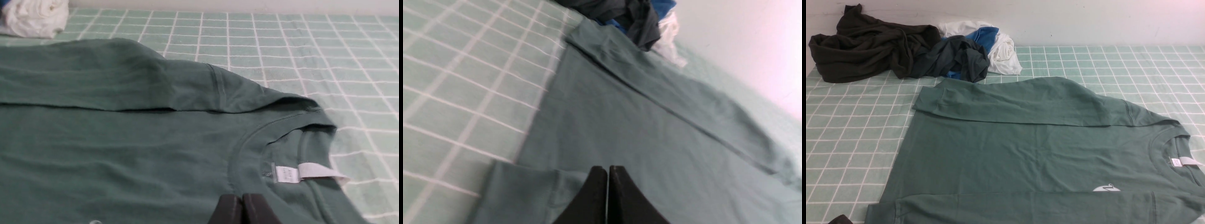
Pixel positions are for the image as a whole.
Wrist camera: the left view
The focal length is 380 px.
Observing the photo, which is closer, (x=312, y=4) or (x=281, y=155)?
(x=281, y=155)

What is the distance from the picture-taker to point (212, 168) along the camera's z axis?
1.165 ft

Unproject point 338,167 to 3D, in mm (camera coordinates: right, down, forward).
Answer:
(133, 53, 352)

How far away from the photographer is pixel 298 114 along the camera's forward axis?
1.368ft

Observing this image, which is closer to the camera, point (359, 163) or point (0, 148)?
point (359, 163)

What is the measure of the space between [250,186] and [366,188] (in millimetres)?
105

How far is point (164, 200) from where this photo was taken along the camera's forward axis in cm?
32.3

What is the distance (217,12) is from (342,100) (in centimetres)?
37.3

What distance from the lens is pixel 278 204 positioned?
1.019ft

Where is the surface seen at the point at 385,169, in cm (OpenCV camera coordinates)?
(17.7, 5.5, 34.7)

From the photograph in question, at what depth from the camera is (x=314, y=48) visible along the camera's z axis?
1.963 ft

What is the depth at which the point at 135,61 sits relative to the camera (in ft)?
1.66

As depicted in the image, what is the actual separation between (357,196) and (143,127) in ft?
0.74

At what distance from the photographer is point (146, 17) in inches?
28.49

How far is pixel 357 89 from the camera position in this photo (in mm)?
481

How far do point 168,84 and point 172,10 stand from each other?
0.35m

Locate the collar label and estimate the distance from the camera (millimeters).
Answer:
(305, 172), 339 millimeters

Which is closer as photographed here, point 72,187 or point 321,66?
point 72,187
